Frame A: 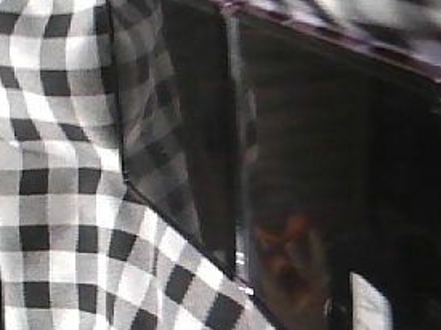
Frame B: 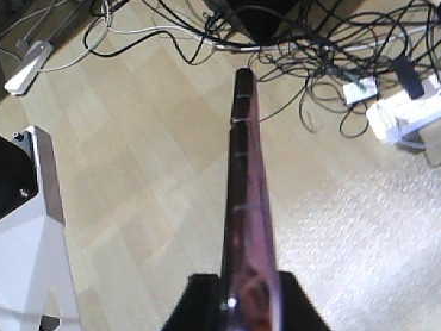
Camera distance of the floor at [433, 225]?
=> 111.6 cm
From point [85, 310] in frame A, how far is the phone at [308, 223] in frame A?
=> 14.1 cm
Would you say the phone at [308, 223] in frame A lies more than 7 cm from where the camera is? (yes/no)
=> Yes
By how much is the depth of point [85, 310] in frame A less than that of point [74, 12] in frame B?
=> 189.2 cm
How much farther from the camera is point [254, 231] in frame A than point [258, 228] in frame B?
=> 7.4 cm
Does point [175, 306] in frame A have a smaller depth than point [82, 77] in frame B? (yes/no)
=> Yes
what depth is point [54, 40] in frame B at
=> 214.8 cm
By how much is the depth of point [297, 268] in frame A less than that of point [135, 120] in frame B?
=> 151.0 cm
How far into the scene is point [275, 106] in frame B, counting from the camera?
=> 144.9 cm
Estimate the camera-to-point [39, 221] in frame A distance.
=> 28.8 cm
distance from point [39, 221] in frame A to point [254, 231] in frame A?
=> 12.4 cm
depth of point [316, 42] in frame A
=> 14.4 cm
